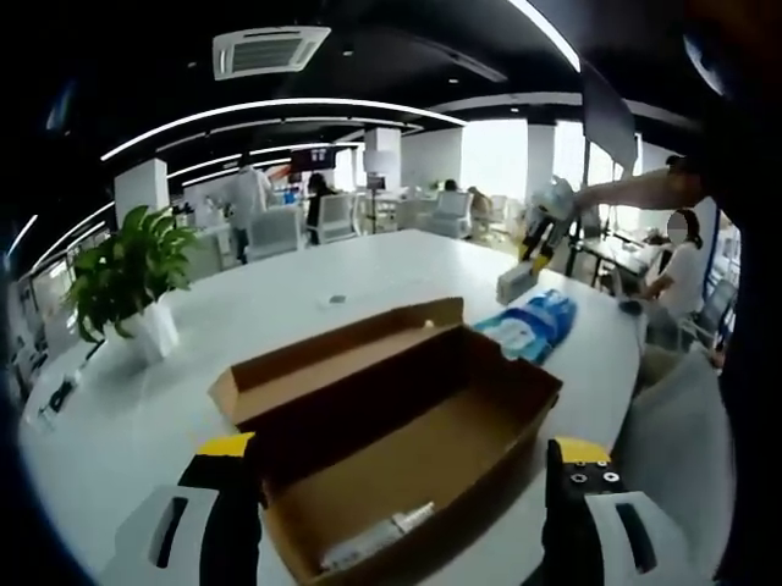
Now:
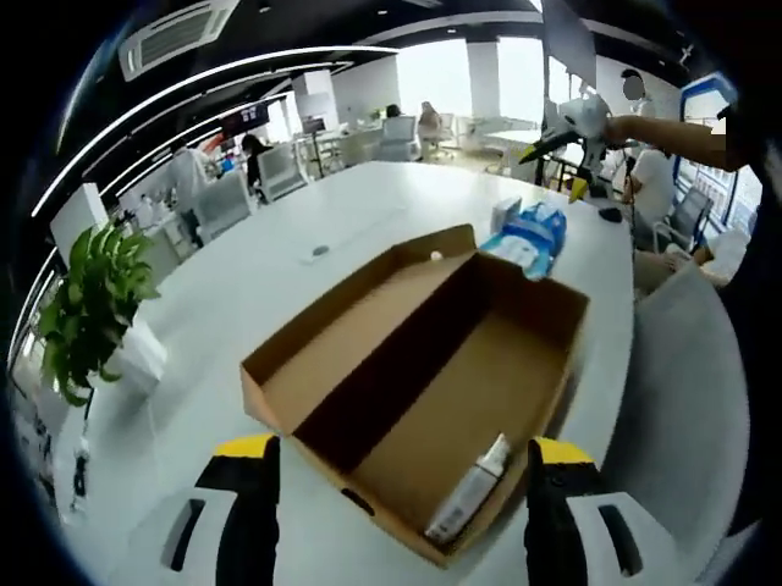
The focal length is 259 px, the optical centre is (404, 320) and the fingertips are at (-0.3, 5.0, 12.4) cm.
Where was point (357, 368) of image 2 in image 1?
[309, 394]
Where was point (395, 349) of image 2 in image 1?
[355, 392]
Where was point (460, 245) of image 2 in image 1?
[450, 317]
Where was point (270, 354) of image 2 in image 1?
[257, 368]
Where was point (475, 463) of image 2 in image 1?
[391, 518]
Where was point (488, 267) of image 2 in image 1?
[470, 341]
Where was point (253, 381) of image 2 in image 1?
[234, 382]
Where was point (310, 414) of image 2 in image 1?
[254, 417]
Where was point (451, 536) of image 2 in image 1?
[338, 572]
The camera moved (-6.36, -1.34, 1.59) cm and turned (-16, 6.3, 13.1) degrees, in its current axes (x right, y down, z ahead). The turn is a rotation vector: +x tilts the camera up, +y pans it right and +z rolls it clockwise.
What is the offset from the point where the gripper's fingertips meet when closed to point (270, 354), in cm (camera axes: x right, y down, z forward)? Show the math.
In image 1: (257, 368)
Lens distortion: too large to triangulate
Depth by eye ≈ 30.1 cm
Right of the camera ≈ -17.4 cm
Down from the camera ≈ 4.4 cm
From the fingertips = (right, down, depth) - fingertips = (-17.4, 4.4, 30.1) - (-0.3, 5.0, 12.4) = (-17.1, -0.6, 17.7) cm
Is that point where the fingertips would close? no
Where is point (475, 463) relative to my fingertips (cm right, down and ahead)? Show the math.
In image 1: (391, 518)
Lens distortion: large, but it mostly cancels out here
With the camera's turn undone = (391, 518) rotated by (16, -6.3, -13.1) degrees = (398, 423)
Shift in x = 398 - 475 = -77 px
Pixels from centre = 398 - 404 = -6 px
Depth = (focal length * move right - pixels from centre * move ahead) / shift = (259 * (-6.36) - (-6) * 1.59) / (-77) = (-1647.24 - (-9.54)) / (-77) = -1637.7 / (-77) = 21.3 cm
Right of the camera ≈ 6.7 cm
Down from the camera ≈ 13.5 cm
From the fingertips = (right, down, depth) - fingertips = (6.7, 13.5, 21.3) - (-0.3, 5.0, 12.4) = (7.0, 8.5, 8.9) cm
Is that point where the fingertips would close? no
